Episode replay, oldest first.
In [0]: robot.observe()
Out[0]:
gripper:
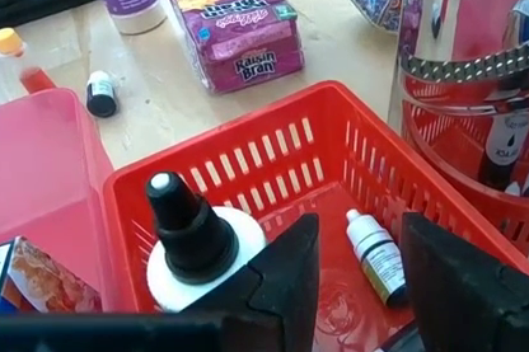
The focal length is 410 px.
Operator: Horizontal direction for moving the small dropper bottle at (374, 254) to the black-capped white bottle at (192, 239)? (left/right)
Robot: left
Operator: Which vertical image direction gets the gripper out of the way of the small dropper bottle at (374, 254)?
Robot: up
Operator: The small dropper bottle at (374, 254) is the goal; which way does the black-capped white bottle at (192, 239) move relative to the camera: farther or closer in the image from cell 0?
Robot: farther
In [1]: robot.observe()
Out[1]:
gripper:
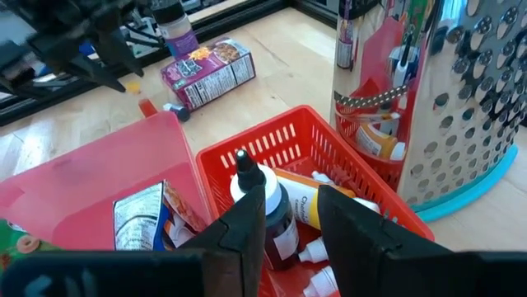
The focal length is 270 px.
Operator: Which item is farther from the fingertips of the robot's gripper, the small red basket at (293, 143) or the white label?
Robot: the small red basket
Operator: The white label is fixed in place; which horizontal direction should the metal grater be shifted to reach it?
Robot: left
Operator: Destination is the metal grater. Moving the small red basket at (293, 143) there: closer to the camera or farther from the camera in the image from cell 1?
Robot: closer
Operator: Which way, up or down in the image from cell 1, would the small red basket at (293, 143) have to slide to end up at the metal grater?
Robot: up
